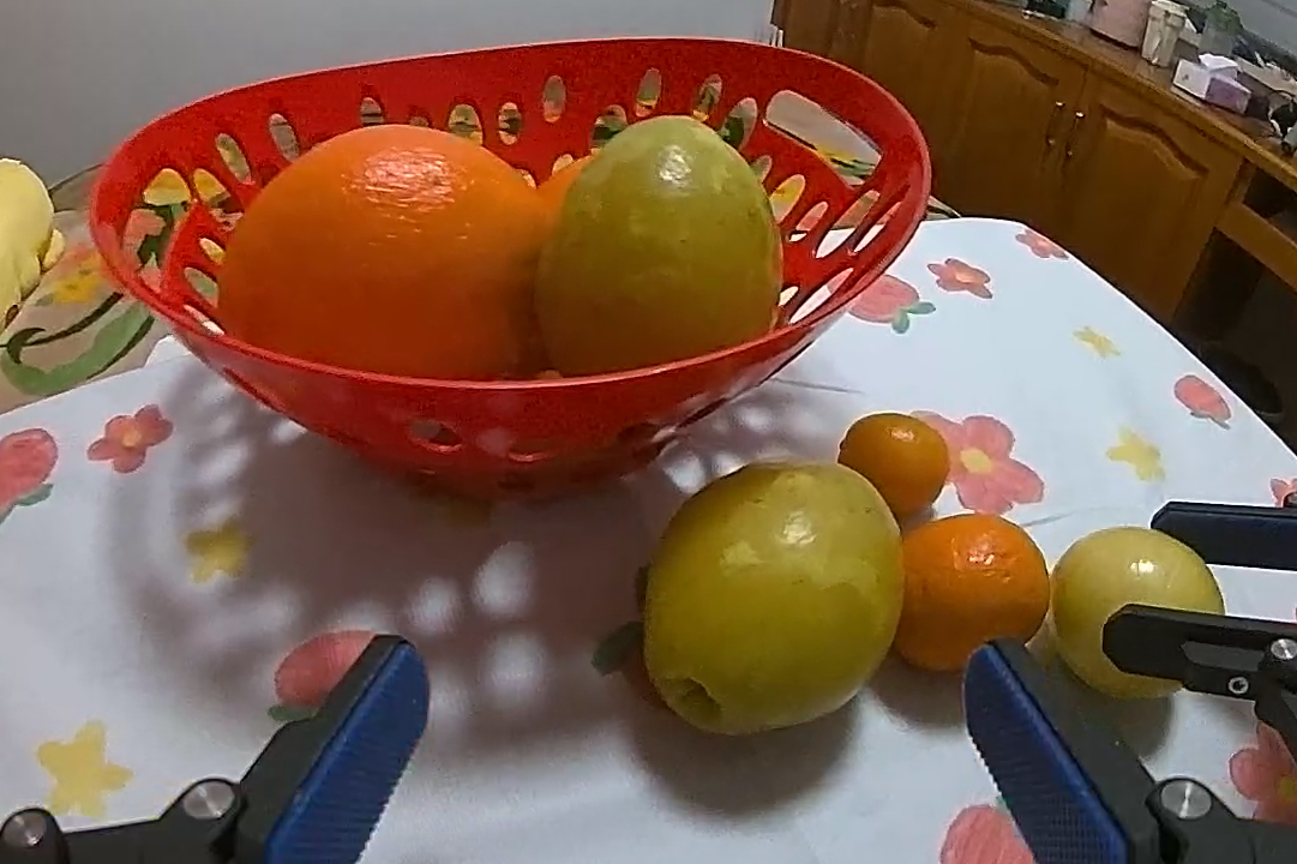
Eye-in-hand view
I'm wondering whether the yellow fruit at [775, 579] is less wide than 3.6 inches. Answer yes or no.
yes
